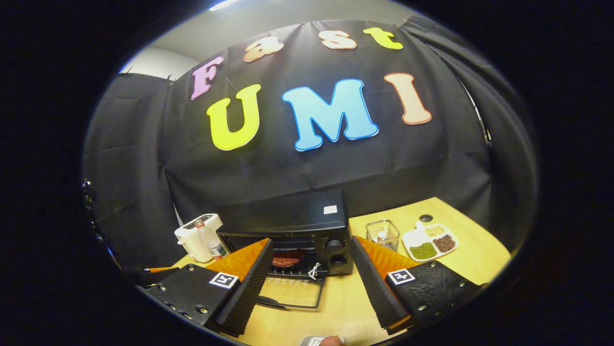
Measured in 3D, the distance from the surface at (239,141) to the surface at (419,183) is 0.82 m.
Along the camera's viewing axis, the surface at (296,263) is 0.34 m out.
The surface at (407,81) lies at roughly 0.46 m from the camera.
The surface at (320,188) has a depth from the camera of 0.62 m.
In the real scene, the surface at (320,188) and the surface at (407,81) are separated by 0.70 m, point to point.
The surface at (419,183) appears at a camera distance of 0.55 m.
Measured from the camera, the surface at (239,141) is 0.62 m away.
